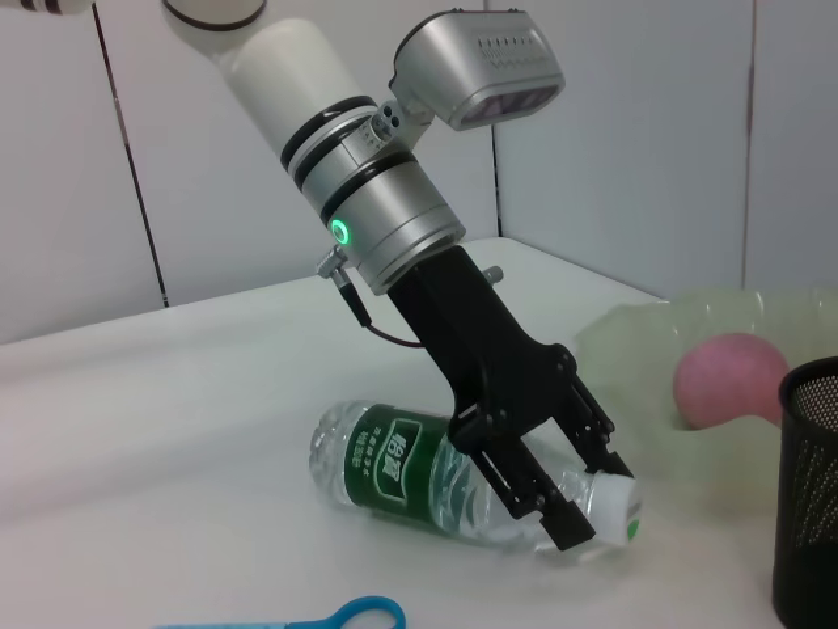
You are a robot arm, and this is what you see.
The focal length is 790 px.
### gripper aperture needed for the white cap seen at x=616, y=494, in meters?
0.025 meters

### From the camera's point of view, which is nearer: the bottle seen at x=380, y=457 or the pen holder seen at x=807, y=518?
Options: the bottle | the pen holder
the pen holder

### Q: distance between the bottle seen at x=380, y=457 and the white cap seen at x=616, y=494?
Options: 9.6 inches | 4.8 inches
4.8 inches

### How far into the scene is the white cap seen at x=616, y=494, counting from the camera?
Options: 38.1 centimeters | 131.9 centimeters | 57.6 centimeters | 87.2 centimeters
38.1 centimeters

